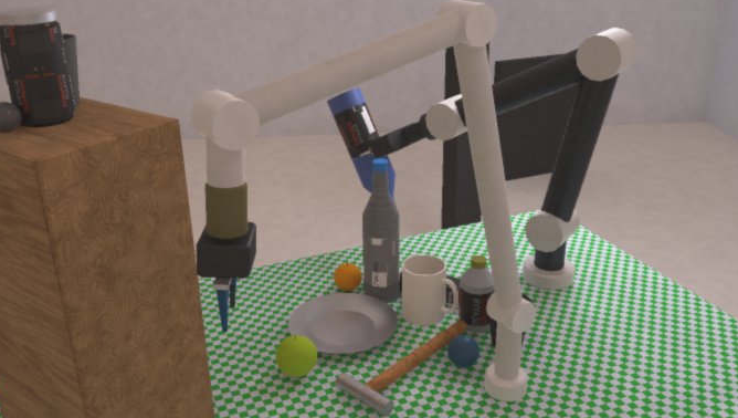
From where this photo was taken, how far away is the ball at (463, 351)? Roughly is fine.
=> 1.2 meters
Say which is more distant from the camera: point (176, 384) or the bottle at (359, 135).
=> the bottle at (359, 135)
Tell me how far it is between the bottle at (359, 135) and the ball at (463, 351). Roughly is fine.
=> 0.7 meters
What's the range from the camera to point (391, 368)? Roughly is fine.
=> 1.2 meters
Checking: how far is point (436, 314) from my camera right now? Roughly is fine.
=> 1.4 meters
